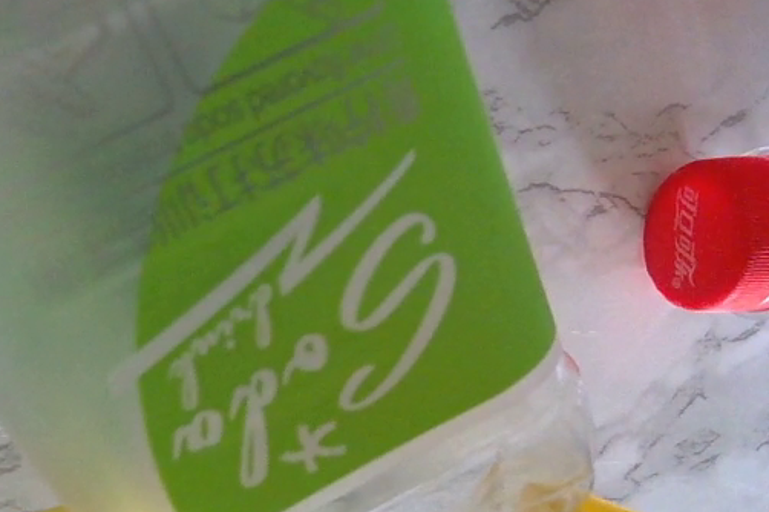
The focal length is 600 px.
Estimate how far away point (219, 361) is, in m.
0.062
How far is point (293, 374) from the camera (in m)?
0.063
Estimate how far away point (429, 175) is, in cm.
6.1
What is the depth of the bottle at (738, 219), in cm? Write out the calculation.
Actual size: about 2.8 cm
Endpoints: (738, 157), (738, 311)
Size in pixels = 311 - 157 = 154 px
Depth = focal length * actual size / size in pixels = 600 * 2.8 / 154 = 10.9 cm
